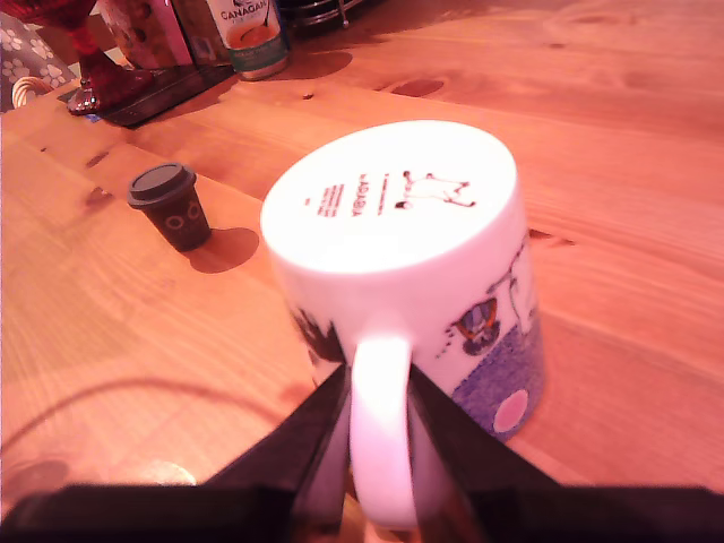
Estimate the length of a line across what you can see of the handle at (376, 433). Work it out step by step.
True size ≈ 1.2 cm
Edges: (350, 434), (408, 432)
Apparent size = √((408 − 350)² + (434 − 432)²) = 58 px
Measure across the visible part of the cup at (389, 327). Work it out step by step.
True size ≈ 6.5 cm
Edges: (311, 356), (532, 275)
Apparent size = √((532 − 311)² + (356 − 275)²) = 235 px
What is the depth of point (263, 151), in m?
0.362
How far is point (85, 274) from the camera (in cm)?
29.5
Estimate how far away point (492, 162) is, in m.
0.133
